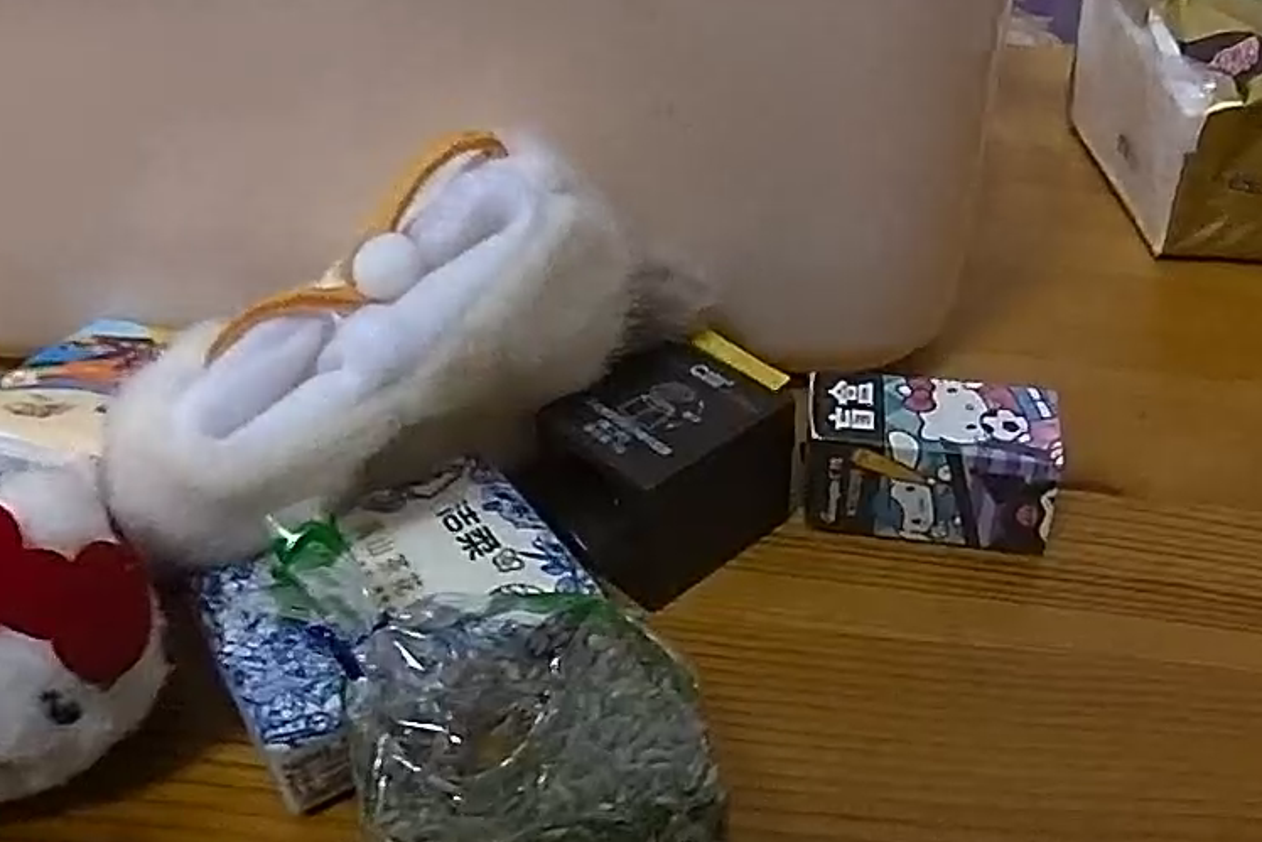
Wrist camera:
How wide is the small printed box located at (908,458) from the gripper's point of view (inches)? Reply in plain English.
In reality, the small printed box located at (908,458) is 1.3 inches wide.

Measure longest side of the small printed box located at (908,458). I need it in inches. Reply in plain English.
Judging from the image, the small printed box located at (908,458) is about 2.0 inches long.

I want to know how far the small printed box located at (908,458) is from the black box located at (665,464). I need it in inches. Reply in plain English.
The 3D distance between the small printed box located at (908,458) and the black box located at (665,464) comes to 2.0 inches.

